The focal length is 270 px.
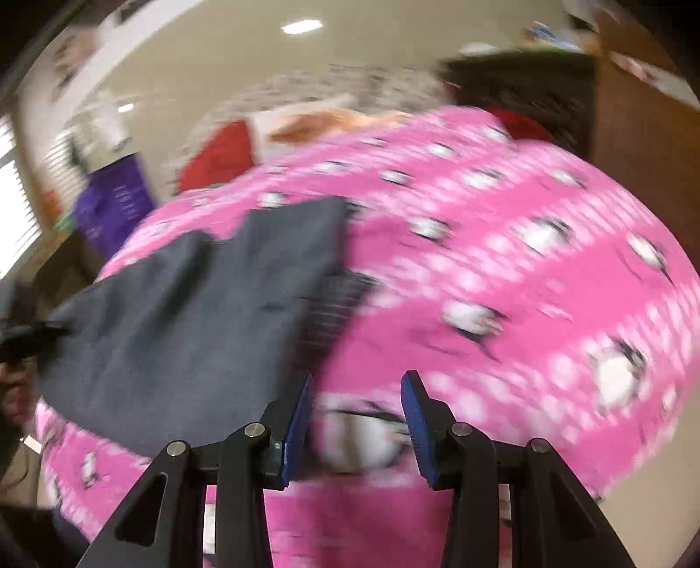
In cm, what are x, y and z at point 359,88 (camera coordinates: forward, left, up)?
(79.7, -2.7, 86.7)

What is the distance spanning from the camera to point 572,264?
6.33 inches

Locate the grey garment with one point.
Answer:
[175,315]

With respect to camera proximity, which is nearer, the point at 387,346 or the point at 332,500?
the point at 332,500

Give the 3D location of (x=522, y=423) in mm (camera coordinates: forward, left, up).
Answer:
(126, -100, -67)

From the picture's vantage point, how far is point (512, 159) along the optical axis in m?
0.286

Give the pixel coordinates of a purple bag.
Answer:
[114, 206]

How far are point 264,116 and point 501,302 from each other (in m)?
1.058

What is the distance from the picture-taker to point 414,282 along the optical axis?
23.0cm

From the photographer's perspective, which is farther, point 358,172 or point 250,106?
point 250,106

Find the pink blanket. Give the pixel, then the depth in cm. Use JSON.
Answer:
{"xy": [503, 262], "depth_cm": 20.4}

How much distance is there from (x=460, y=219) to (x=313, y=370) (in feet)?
0.713

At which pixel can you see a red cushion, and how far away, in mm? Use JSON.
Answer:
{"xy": [219, 157], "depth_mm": 838}

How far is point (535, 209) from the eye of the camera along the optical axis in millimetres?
215

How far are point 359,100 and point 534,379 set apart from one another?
43.15 inches

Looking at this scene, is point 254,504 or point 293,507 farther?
point 293,507

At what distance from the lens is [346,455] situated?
0.139 metres

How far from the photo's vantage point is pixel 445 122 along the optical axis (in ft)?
1.600

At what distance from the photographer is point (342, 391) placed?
170mm

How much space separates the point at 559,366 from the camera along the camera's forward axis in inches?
5.40

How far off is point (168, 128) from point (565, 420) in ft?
5.620
